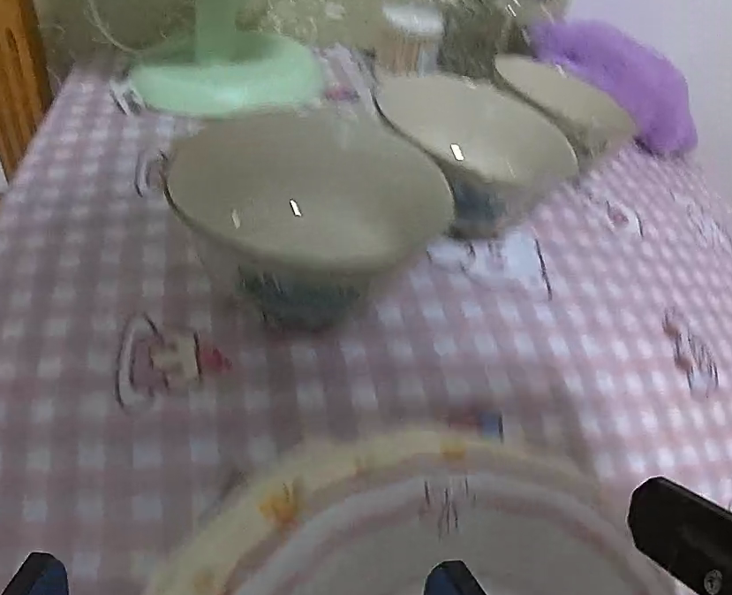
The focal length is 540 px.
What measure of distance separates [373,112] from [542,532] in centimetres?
36.0

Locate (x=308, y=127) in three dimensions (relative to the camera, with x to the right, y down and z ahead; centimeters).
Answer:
(-2.6, -8.9, 27.4)

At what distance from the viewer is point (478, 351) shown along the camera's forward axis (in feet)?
0.911

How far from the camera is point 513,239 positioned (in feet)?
1.159

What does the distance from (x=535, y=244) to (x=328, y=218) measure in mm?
154

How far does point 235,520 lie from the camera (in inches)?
6.13

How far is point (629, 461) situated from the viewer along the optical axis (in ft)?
0.829

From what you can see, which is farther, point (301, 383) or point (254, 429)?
point (301, 383)

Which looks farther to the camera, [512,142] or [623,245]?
[623,245]

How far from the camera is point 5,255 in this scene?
264 mm

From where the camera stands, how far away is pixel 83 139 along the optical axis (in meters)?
0.354

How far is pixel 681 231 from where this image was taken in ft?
1.433

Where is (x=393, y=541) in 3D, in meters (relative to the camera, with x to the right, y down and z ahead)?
(0.011, 0.075, 0.158)

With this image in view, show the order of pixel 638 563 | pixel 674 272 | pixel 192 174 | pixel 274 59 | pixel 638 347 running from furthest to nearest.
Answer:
pixel 274 59, pixel 674 272, pixel 638 347, pixel 192 174, pixel 638 563

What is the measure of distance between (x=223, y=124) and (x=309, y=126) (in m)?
0.044

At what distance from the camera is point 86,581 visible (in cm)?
16.0

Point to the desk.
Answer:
(61, 374)

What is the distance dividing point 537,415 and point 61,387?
22.8 centimetres
